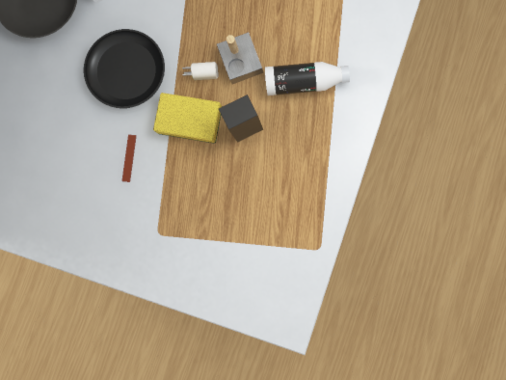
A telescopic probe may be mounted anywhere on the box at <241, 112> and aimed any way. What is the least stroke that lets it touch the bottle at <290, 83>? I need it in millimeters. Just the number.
35
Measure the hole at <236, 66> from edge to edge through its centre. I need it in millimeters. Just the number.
28
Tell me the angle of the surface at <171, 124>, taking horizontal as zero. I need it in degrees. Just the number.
0
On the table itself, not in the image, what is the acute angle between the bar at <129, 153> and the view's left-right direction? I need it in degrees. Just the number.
84
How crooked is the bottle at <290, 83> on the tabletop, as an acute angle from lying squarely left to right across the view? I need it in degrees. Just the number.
5
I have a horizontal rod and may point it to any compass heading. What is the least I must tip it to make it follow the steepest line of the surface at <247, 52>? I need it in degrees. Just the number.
0
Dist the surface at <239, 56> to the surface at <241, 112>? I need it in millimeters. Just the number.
155
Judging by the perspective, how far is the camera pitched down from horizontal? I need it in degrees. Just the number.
83
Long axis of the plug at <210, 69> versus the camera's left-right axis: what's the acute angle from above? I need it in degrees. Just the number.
3
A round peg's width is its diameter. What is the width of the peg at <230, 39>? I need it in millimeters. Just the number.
15
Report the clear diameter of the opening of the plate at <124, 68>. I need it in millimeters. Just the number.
140
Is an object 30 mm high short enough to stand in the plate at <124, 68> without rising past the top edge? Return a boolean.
false
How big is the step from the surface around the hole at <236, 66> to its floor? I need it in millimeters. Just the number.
10
